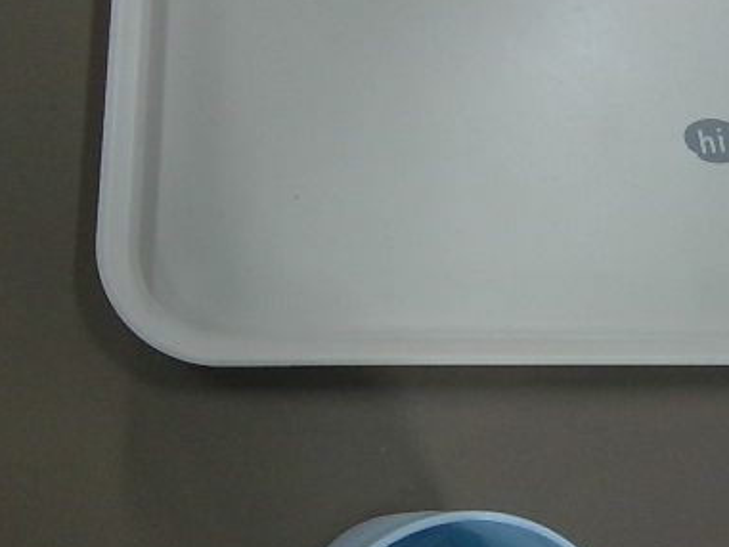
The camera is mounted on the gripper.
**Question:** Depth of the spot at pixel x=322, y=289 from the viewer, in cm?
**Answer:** Looks like 27.2 centimetres.

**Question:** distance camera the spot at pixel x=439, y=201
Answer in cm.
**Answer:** Looks like 28.3 centimetres.

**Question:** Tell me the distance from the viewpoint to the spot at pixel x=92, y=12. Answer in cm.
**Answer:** Maybe 27.4 centimetres.

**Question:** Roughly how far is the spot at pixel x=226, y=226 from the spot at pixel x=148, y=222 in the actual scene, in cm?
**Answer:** It's about 2.2 centimetres.

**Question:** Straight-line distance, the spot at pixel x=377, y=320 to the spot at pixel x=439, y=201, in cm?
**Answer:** Looks like 4.3 centimetres.

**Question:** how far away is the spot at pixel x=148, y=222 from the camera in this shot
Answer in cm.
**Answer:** I'd say 26.6 centimetres.

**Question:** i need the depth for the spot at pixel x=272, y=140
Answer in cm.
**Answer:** The depth is 27.7 centimetres.

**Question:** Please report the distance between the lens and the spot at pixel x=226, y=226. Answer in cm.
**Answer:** 27.0 centimetres, roughly.

